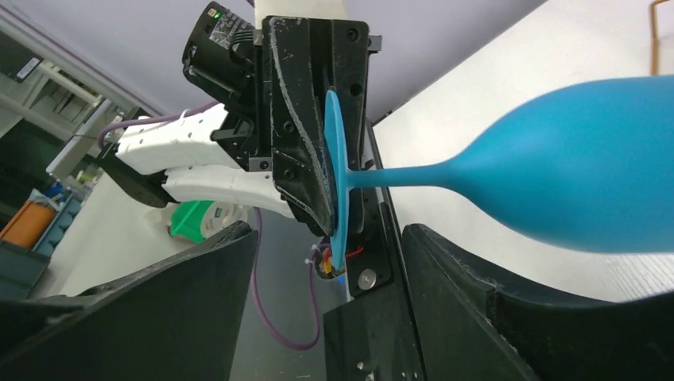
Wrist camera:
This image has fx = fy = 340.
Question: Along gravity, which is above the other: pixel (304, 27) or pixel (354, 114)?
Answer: Pixel (304, 27)

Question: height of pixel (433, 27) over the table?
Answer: About 5.9 cm

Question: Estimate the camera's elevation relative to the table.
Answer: About 35.8 cm

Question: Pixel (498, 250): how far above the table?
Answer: About 0.0 cm

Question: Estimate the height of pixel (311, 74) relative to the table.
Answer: About 29.5 cm

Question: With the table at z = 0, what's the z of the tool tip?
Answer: About 26.8 cm

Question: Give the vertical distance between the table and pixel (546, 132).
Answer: About 24.2 cm

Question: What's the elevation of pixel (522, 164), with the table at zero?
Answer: About 24.0 cm

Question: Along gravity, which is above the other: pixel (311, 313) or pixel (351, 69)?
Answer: Pixel (351, 69)

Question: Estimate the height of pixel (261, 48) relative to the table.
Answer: About 31.7 cm

